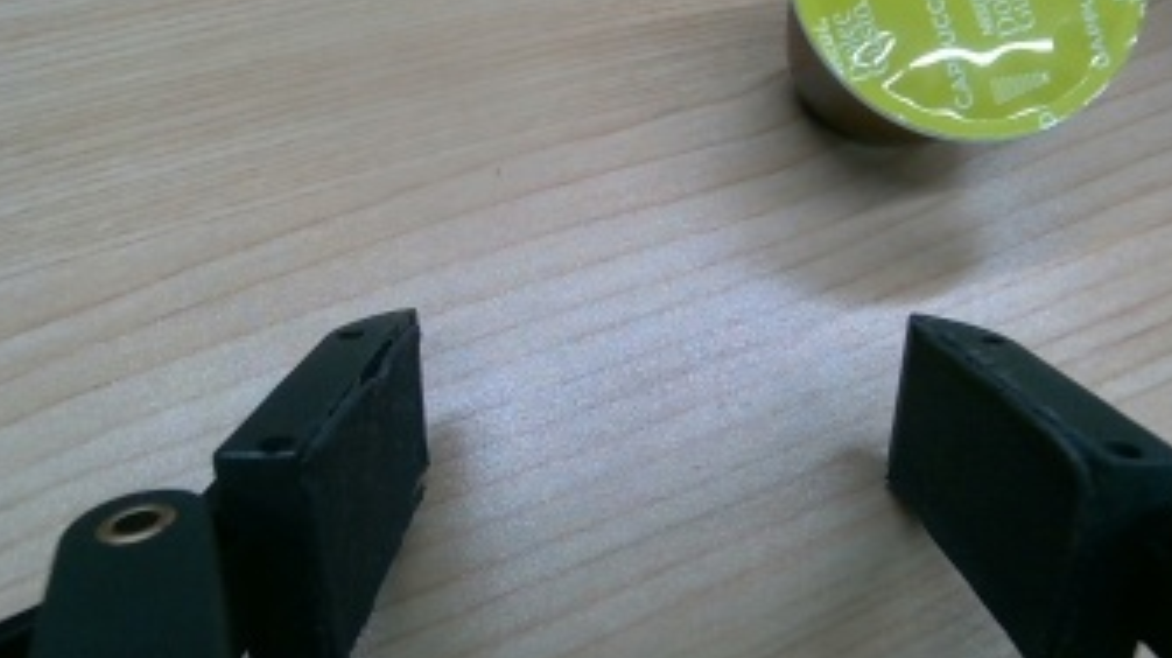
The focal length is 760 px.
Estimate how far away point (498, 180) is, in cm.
13.4
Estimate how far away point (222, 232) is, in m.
0.128
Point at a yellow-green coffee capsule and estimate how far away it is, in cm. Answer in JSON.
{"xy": [970, 8], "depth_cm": 10.8}
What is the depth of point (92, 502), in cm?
10.5
